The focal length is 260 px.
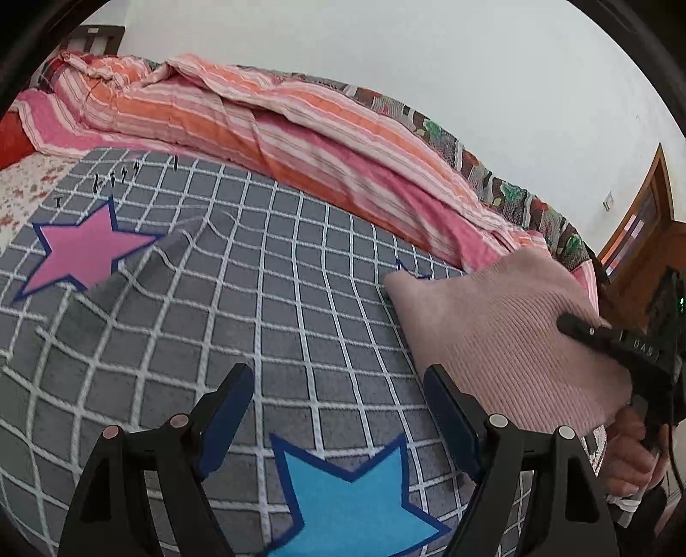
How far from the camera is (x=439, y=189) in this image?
1.442 ft

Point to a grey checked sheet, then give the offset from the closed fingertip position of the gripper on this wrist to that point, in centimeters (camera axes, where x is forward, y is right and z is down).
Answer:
[266, 300], offset (11.9, -7.0, -3.2)

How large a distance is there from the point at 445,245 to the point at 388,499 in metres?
0.46

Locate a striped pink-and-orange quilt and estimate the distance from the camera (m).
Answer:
(266, 124), 0.361 m

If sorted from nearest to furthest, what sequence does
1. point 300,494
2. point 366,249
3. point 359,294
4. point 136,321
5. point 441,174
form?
point 300,494 < point 136,321 < point 359,294 < point 366,249 < point 441,174

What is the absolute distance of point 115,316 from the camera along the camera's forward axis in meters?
0.15

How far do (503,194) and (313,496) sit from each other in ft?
2.50

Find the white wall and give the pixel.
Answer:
(428, 46)

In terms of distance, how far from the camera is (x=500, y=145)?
54.5 cm

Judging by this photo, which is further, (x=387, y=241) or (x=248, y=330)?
(x=387, y=241)

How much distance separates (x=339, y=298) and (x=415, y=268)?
187 millimetres

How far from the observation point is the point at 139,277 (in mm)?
172

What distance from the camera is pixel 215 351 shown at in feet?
0.59

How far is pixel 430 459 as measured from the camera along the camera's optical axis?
19.1cm

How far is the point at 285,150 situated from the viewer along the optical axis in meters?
0.38

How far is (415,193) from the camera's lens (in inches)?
17.28

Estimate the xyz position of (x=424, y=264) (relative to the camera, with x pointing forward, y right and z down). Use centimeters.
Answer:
(45.2, 15.3, -6.0)

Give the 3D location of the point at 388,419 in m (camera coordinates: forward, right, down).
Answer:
(0.207, 0.043, 0.105)

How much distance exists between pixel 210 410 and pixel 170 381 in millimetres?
99

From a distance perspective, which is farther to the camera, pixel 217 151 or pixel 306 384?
pixel 217 151
